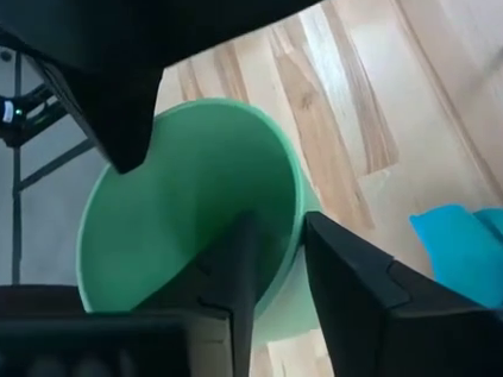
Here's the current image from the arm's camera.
So how far away from us is the green cup in this picture, in cm? No need to be exact.
16
Test item: indicate whether the green cup is located left or right of the gripper.
left
